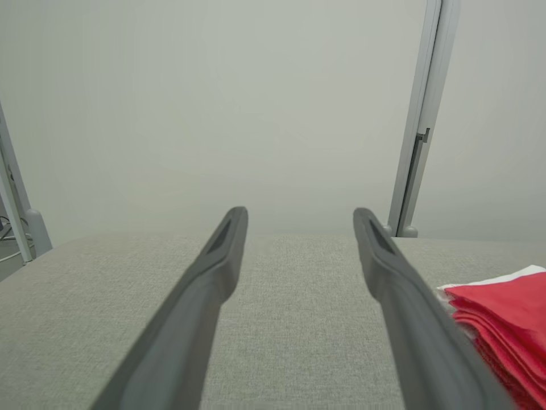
Estimate the distance between the camera and point [427, 175].
66.6 cm
In this image, which is closer: point [540, 180] or point [66, 384]?
point [66, 384]
distance from camera to point [342, 303]?
29.7 cm
Estimate the distance between the camera and point [242, 95].
64.8 cm
Estimate the camera's range to point [489, 204].
67.2 cm
